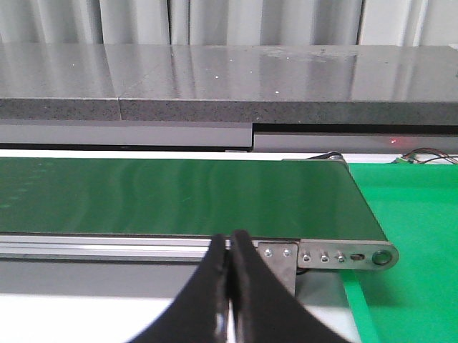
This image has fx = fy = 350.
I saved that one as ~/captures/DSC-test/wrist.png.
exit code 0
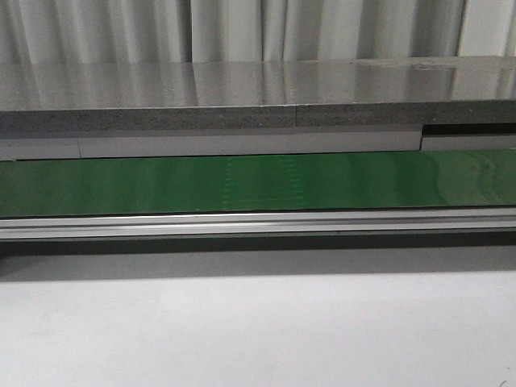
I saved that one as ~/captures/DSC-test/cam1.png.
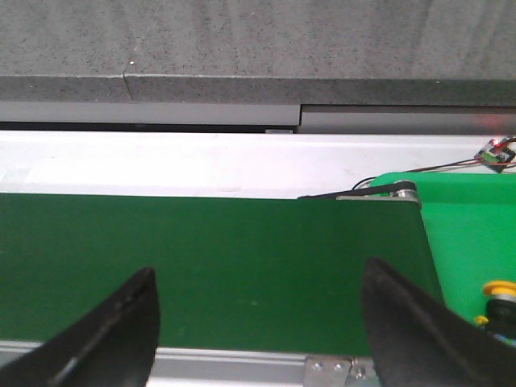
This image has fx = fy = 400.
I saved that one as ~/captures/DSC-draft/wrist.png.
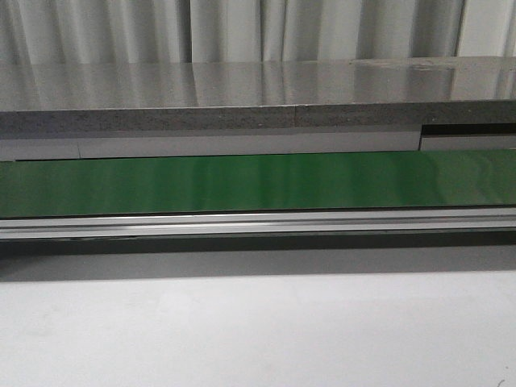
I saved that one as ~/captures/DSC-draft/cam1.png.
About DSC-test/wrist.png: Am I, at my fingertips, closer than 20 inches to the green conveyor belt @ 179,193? yes
